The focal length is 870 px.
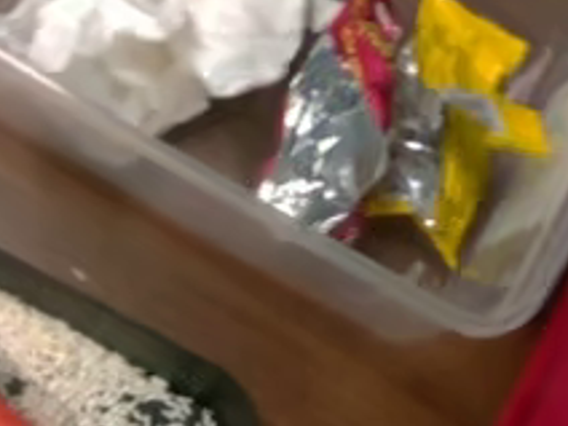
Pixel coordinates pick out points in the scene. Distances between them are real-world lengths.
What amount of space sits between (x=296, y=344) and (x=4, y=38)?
15.0 centimetres

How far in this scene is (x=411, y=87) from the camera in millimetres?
345

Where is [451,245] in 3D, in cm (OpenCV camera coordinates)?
(6.7, 1.3, 34.0)

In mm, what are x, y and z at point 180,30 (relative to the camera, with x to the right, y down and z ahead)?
(-35, -63, 312)

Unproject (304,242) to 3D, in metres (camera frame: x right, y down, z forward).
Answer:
(0.007, 0.009, 0.255)

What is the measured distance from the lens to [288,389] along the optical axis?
13.09 inches

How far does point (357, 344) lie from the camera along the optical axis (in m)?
0.342

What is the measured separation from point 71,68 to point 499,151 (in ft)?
0.591

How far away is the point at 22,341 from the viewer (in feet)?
1.052

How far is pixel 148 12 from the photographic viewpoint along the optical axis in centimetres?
30.7

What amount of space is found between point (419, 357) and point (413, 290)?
0.344ft

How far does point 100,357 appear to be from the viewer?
323 mm

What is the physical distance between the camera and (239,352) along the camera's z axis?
33.4 centimetres

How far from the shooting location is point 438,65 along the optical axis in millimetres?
359

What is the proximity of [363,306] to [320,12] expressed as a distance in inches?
4.77

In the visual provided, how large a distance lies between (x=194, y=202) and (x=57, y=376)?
0.264 feet

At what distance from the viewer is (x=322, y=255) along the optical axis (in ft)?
0.830
